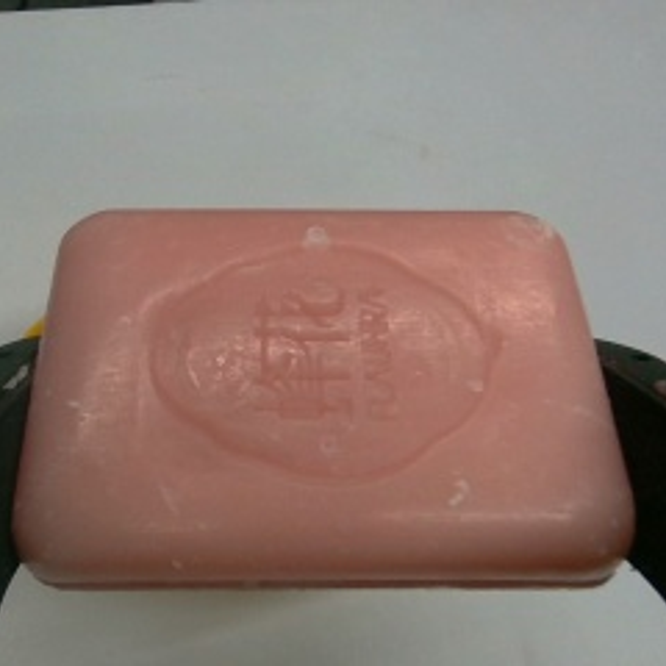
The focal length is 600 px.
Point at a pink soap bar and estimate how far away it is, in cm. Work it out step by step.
Pixel: (323, 403)
Opposite edges: (323, 212), (323, 584)
Apparent size = 584 - 212 = 372 px
True size ≈ 5.0 cm
Depth = focal length * true size / apparent size = 600 * 5.0 / 372 = 8.1 cm
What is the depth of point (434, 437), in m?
0.074
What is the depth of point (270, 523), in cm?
7.0
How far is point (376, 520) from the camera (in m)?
0.070
